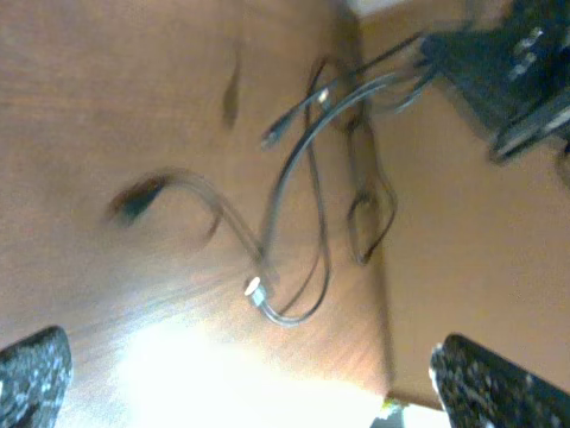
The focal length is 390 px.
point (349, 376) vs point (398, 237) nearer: point (349, 376)
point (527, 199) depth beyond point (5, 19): 19 inches
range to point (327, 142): 25 inches
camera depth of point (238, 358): 16 inches
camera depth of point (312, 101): 23 inches
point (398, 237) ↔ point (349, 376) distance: 12 inches
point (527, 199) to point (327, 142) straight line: 15 inches
